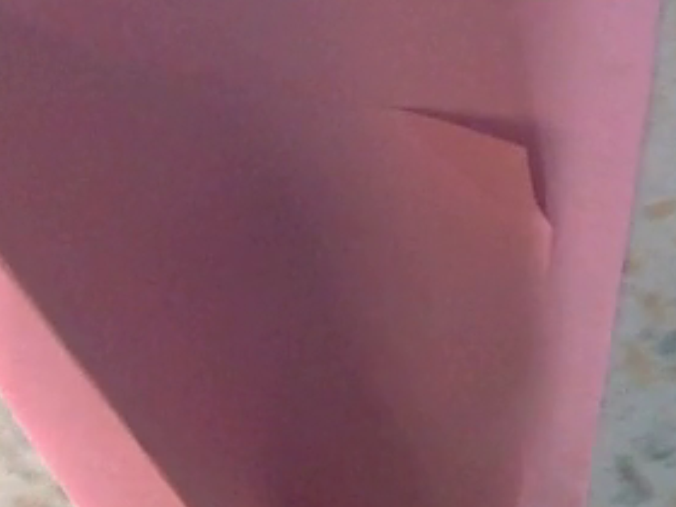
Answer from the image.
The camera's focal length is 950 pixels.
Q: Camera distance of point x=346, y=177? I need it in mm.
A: Roughly 97 mm
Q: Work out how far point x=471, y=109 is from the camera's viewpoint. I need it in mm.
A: Roughly 95 mm
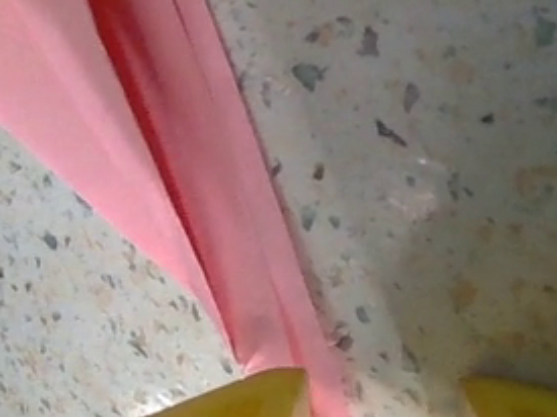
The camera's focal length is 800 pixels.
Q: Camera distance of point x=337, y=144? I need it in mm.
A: Roughly 91 mm
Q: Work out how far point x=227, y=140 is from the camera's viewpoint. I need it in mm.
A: Roughly 103 mm
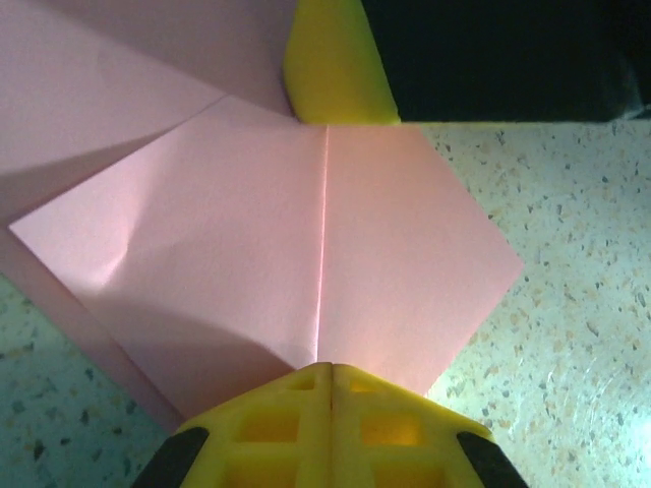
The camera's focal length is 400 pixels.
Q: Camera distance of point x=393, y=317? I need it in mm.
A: Roughly 104 mm
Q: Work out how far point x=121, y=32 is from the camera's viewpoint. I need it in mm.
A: Roughly 89 mm
